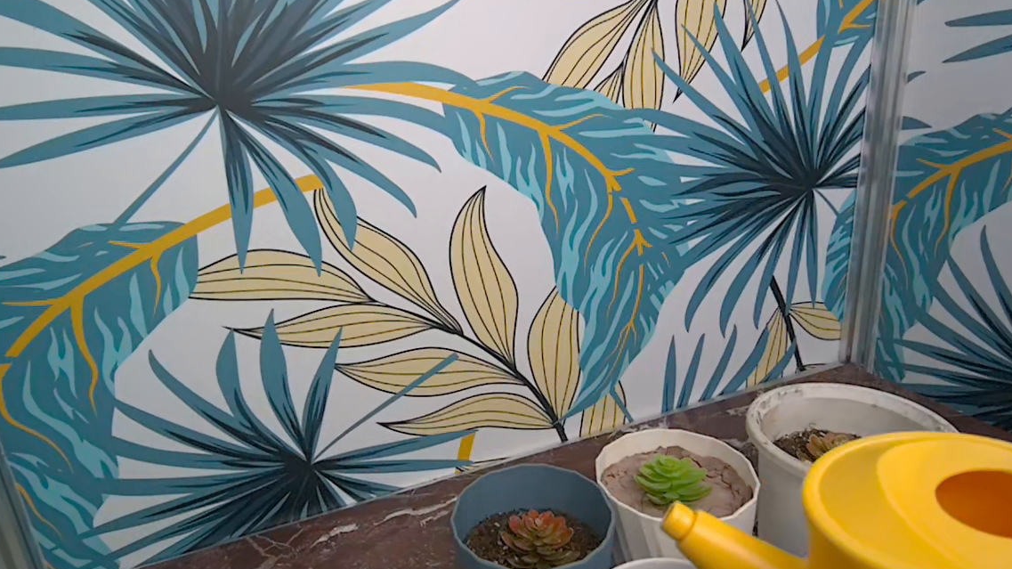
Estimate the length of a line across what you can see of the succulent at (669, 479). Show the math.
Physical span ≈ 6.2 cm
Endpoints: (637, 483), (704, 475)
Span in the image = √((704 - 637)² + (483 - 475)²) = 67 px
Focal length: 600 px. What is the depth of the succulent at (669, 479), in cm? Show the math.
Distance from the camera = focal length × physical span / span in the image = 600 × 6.2 / 67 = 55.5 cm
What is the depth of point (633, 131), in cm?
78.3
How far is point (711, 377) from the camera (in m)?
0.931
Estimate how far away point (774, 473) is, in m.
0.533
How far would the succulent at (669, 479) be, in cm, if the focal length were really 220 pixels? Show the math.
Distance from the camera = focal length × physical span / span in the image = 220 × 6.2 / 67 = 20.4 cm
